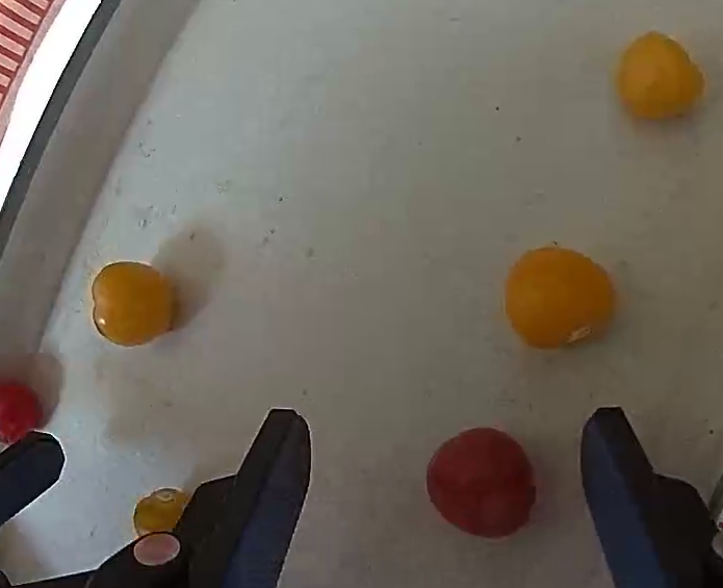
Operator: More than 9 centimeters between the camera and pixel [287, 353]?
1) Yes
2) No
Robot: 1
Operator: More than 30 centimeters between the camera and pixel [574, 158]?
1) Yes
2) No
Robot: 2
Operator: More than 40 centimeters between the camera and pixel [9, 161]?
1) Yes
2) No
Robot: 2
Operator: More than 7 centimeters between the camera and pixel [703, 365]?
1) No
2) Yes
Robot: 2
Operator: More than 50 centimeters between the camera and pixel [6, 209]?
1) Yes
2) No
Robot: 2
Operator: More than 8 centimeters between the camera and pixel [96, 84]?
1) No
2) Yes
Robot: 2
